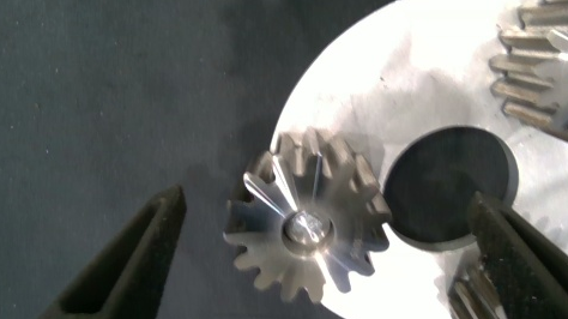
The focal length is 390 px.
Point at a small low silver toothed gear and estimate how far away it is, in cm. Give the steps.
Pixel: (309, 218)
Edges: (252, 165), (361, 274)
Size in pixels = sqrt((361 - 252)**2 + (274 - 165)**2) = 154 px
True size ~ 4.7 cm
Depth = focal length * true size / size in pixels = 390 * 4.7 / 154 = 11.9 cm
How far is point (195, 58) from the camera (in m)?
0.13
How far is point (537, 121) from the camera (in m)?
0.12
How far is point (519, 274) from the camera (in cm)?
9.6
